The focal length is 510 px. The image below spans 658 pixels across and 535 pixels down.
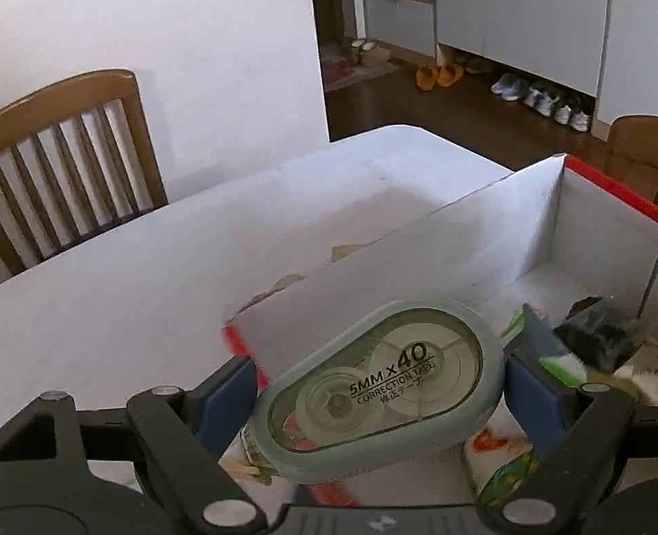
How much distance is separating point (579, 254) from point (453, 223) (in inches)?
5.42

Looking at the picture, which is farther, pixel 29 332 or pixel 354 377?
pixel 29 332

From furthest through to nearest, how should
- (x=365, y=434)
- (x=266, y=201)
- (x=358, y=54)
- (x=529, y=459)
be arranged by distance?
(x=358, y=54) > (x=266, y=201) > (x=529, y=459) > (x=365, y=434)

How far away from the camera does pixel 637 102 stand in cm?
170.8

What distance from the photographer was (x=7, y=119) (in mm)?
884

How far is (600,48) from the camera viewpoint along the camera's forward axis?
173.1cm

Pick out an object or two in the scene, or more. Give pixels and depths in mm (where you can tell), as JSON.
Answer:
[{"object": "correction tape dispenser", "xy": [386, 394], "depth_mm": 143}, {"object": "white table", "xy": [46, 319], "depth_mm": 450}, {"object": "green-and-white packet", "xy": [557, 359]}, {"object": "white cardboard box", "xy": [434, 257], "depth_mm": 340}]

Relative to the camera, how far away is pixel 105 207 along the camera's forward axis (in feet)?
3.75

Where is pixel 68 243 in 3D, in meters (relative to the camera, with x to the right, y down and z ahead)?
(-0.639, -0.050, 1.137)

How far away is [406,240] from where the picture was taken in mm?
317

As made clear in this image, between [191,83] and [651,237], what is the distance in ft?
3.69

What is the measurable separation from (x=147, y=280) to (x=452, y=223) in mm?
298

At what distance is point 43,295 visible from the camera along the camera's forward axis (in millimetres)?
476

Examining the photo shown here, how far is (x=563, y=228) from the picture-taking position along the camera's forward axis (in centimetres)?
39.4

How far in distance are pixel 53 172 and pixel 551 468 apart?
3.934 feet

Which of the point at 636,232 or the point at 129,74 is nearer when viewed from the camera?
the point at 636,232

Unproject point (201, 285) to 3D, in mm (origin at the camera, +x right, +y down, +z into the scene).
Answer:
(-117, 17, 461)

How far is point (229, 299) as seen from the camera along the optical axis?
0.44m
